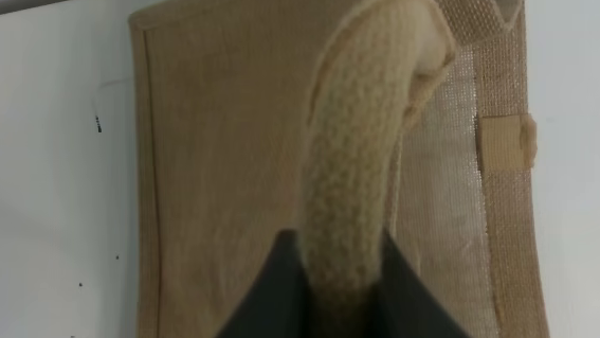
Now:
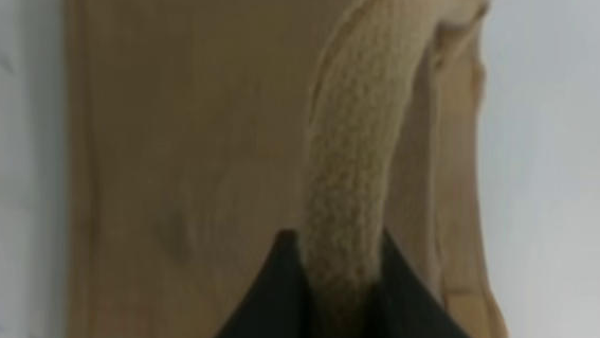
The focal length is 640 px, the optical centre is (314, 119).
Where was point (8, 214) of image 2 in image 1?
[91, 261]
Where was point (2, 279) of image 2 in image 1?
[83, 321]
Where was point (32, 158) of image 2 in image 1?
[113, 211]
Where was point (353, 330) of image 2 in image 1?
on the gripper
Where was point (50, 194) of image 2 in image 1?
[128, 243]
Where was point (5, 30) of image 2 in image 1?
[95, 97]
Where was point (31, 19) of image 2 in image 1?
[117, 88]
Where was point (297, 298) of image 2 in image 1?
on the gripper
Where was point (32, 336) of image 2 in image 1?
out of view
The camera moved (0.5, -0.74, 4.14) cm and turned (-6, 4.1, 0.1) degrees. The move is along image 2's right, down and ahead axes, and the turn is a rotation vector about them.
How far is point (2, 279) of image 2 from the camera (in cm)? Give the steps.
Same point in image 1: (83, 321)
Lens distortion: small
Without the rotation = (83, 321) rotated by (6, -4.1, -0.1) degrees = (37, 254)
Shift in x = 37 − 2 = 35 px
Pixels from centre = 37 − 314 = -277 px
Depth = (focal length × move right − pixels from centre × move ahead) ÷ shift = (640 × 0.5 − (-277) × 4.14) ÷ 35 = (320 − (-1146.78)) ÷ 35 = 1466.78 ÷ 35 = 41.9 cm
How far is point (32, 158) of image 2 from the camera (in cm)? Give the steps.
Same point in image 1: (113, 211)
Lens distortion: small
Without the rotation = (113, 211) rotated by (6, -4.1, -0.1) degrees = (64, 145)
Shift in x = 64 − 32 = 32 px
Pixels from centre = 64 − 314 = -250 px
Depth = (focal length × move right − pixels from centre × move ahead) ÷ shift = (640 × 0.5 − (-250) × 4.14) ÷ 32 = (320 − (-1035)) ÷ 32 = 1355 ÷ 32 = 42.3 cm
